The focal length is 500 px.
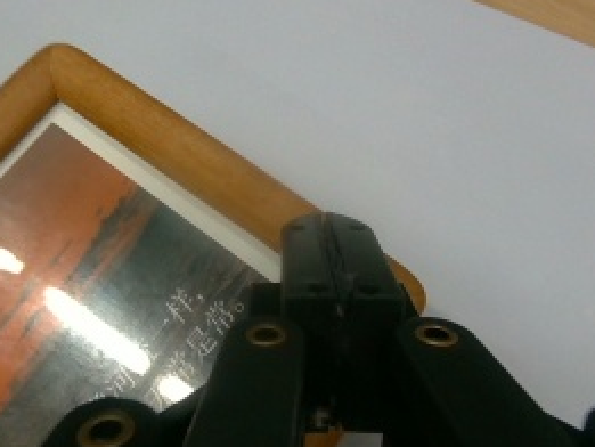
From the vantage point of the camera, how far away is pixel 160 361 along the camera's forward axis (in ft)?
0.351

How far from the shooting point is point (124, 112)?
0.124m

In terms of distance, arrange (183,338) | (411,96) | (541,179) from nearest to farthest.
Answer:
(183,338) → (541,179) → (411,96)

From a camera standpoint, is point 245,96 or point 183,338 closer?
point 183,338

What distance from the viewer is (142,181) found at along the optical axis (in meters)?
0.123

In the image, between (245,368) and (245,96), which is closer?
(245,368)

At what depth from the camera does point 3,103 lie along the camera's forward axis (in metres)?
0.130

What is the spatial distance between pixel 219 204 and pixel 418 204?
0.105m

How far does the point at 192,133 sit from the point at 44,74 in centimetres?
5.2

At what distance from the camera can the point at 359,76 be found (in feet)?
0.741

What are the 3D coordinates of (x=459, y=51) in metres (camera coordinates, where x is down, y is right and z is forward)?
(-0.081, 0.076, 0.238)

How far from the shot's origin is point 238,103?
8.41 inches

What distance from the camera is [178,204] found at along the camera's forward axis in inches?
4.72

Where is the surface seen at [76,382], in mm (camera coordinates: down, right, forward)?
(35, -49, 107)

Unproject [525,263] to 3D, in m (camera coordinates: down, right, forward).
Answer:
(0.014, 0.080, 0.179)

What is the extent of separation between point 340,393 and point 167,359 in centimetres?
4.8

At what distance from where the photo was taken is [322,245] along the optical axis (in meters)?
0.091

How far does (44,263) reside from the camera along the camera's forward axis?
0.118 metres

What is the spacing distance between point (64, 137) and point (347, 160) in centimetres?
10.8

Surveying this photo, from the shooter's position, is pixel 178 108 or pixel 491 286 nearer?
pixel 491 286

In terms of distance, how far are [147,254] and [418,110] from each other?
0.472 ft

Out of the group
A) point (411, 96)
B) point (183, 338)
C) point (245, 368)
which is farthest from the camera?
point (411, 96)

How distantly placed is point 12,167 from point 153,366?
0.220 feet
